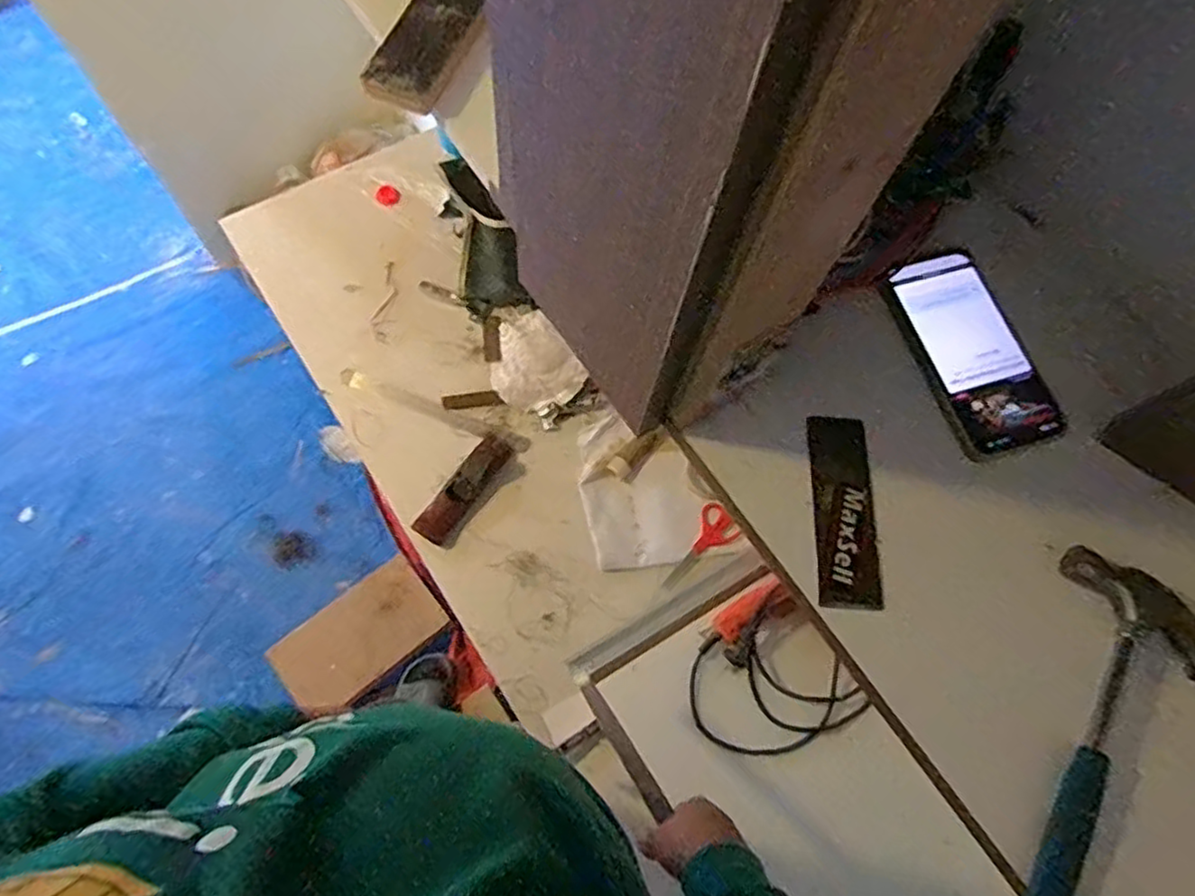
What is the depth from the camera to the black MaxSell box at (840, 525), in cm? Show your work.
Edges: (836, 417), (851, 609)
Real span across the line of sight: about 13.1 cm
Span in the image = sqrt((851 - 836)^2 + (609 - 417)^2) = 193 px
Focal length: about 680 px
Depth = focal length * real span / span in the image = 680 * 13.1 / 193 = 46.2 cm
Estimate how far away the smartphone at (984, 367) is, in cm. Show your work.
Edges: (918, 259), (1022, 448)
Real span across the line of sight: about 16.0 cm
Span in the image = sqrt((1022 - 918)^2 + (448 - 259)^2) = 216 px
Depth = focal length * real span / span in the image = 680 * 16.0 / 216 = 50.4 cm
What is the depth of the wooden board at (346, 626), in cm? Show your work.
Edges: (288, 694), (428, 590)
Real span across the line of sight: about 42.8 cm
Span in the image = sqrt((428 - 288)^2 + (694 - 590)^2) = 174 px
Depth = focal length * real span / span in the image = 680 * 42.8 / 174 = 167.3 cm
